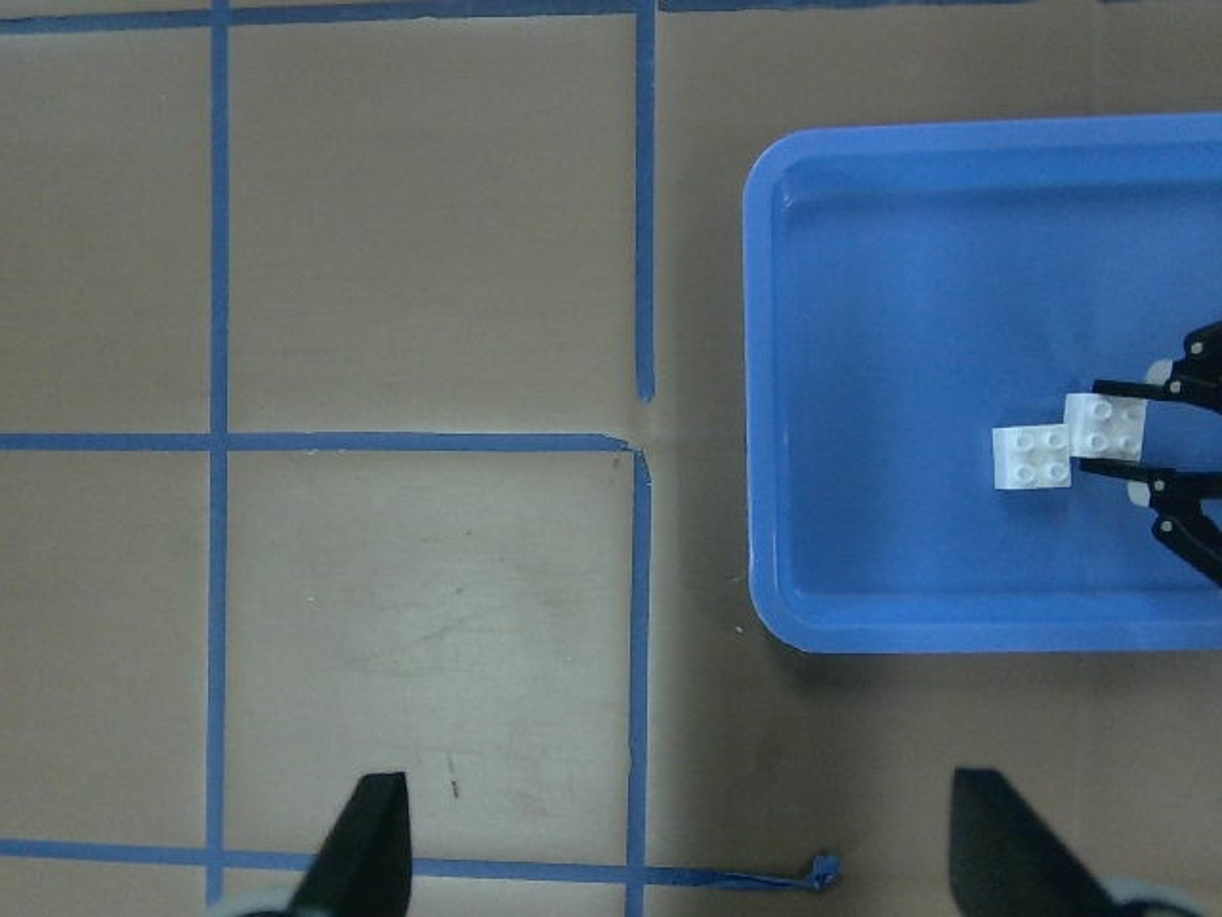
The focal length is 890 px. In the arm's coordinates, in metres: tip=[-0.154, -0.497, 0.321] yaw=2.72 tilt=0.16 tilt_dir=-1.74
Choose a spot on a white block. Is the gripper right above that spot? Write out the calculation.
White block: pixel (1028, 453)
Where the gripper would land: (668, 588)
Gap right in the picture ≈ 0.186 m
Gap up in the picture ≈ 0.070 m
Picture right, in the arm's axes = (cos(yaw), sin(yaw)) = (cos(2.72), sin(2.72)) = (-0.912, 0.409)
Picture up, in the arm's axes = (-sin(yaw), cos(yaw)) = (-0.409, -0.912)
Move = gap right * picture right + gap up * picture up = 0.186 * (-0.912, 0.409) + 0.070 * (-0.409, -0.912) = (-0.198, 0.012) m
Goal = tip + move = (-0.154, -0.497) + (-0.198, 0.012) = (-0.352, -0.485) m
Distance to move = sqrt((-0.198)^2 + 0.012^2) = 0.198 m
Lined up (within 0.02 m)? 0.198 >= 0.02, so no
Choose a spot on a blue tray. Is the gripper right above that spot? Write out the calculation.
Blue tray: pixel (951, 276)
Where the gripper would land: (668, 588)
Gap right in the picture ≈ 0.155 m
Gap up in the picture ≈ 0.167 m
Picture right, in the arm's axes = (cos(yaw), sin(yaw)) = (cos(2.72), sin(2.72)) = (-0.912, 0.409)
Picture up, in the arm's axes = (-sin(yaw), cos(yaw)) = (-0.409, -0.912)
Move = gap right * picture right + gap up * picture up = 0.155 * (-0.912, 0.409) + 0.167 * (-0.409, -0.912) = (-0.210, -0.089) m
Goal = tip + move = (-0.154, -0.497) + (-0.210, -0.089) = (-0.364, -0.586) m
Distance to move = sqrt((-0.210)^2 + (-0.089)^2) = 0.228 m
Lined up (within 0.02 m)? 0.228 >= 0.02, so no
